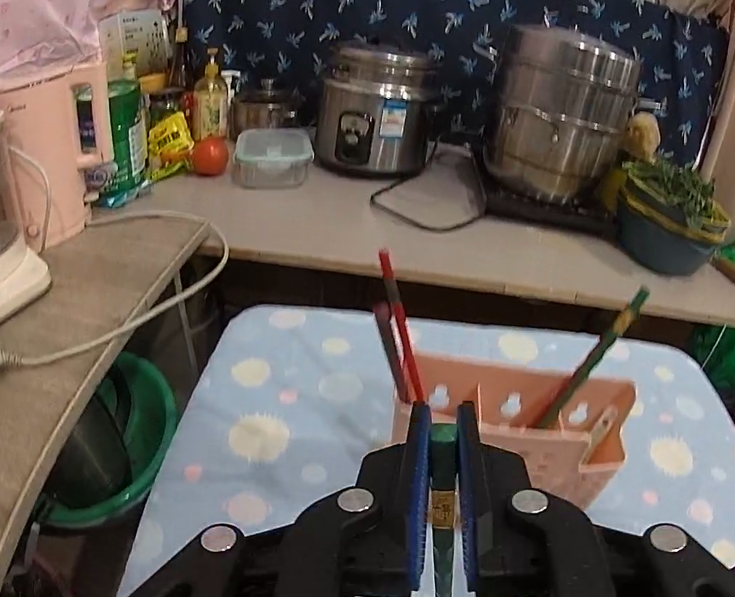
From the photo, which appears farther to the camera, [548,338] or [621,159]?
[621,159]

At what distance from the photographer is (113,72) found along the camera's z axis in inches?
31.58

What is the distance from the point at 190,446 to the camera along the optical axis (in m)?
0.405

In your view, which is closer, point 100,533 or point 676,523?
point 676,523

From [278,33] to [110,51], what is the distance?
0.431 m

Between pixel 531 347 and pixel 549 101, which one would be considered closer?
pixel 531 347

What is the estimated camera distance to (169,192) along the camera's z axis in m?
0.768

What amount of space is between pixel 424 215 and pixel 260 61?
67.6 cm

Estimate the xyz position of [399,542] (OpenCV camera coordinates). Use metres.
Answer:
(0.004, 0.044, 0.072)

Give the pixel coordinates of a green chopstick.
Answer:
(443, 596)

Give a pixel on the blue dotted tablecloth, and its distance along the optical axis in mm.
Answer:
[268,436], 424 mm

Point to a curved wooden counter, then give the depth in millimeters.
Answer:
(101,276), 498 millimeters

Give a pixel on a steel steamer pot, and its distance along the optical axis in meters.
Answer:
(559, 109), 0.672 meters

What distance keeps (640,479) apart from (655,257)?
1.582ft

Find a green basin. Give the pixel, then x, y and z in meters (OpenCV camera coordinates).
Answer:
(136,448), at (-0.398, 0.245, 0.652)

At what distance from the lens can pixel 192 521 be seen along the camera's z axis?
0.336 m

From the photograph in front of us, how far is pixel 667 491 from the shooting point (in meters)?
0.363

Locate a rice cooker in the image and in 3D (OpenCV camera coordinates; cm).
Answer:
[370, 116], at (-0.3, -33.9, 79.1)

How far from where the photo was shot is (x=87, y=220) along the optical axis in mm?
594

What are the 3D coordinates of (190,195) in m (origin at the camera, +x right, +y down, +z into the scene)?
(-0.332, -0.184, 0.765)

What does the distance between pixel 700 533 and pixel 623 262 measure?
0.534 meters

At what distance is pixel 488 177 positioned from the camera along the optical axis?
0.844 metres

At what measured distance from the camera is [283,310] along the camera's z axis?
0.595 meters
